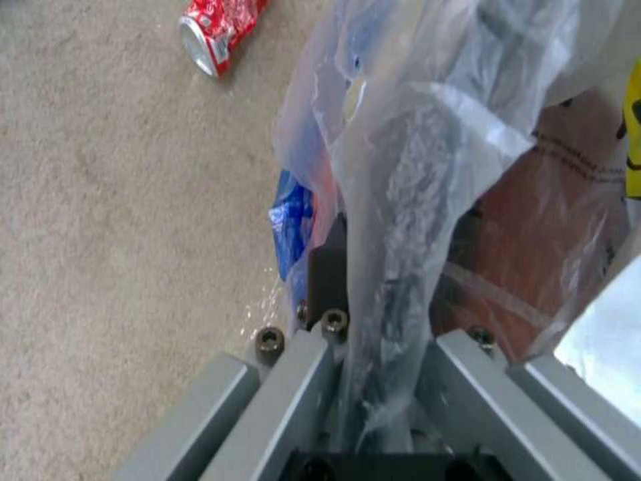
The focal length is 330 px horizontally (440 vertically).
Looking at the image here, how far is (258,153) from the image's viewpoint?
1.276 ft

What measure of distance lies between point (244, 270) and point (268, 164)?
10.0 cm

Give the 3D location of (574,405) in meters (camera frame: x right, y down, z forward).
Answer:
(0.056, 0.028, 0.071)

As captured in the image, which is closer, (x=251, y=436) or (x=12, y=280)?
(x=251, y=436)

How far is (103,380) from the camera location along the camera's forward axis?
34.9 cm

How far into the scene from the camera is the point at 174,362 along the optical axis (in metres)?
0.37

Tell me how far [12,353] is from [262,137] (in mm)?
308

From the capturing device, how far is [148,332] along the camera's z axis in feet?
1.18

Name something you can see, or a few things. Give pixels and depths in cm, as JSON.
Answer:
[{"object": "red-and-white soda can", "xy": [217, 31], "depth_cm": 32.8}]

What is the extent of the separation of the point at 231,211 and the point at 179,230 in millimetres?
59

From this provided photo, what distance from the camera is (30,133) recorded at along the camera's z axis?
1.071 ft

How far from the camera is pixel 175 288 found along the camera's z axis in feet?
1.20

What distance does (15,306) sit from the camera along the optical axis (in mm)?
327

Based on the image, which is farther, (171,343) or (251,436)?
(171,343)

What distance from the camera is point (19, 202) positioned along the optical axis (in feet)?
1.07

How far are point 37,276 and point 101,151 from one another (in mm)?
115

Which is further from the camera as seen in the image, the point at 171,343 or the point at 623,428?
the point at 171,343

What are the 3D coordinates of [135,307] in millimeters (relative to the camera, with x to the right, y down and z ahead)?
(-203, 57, 356)
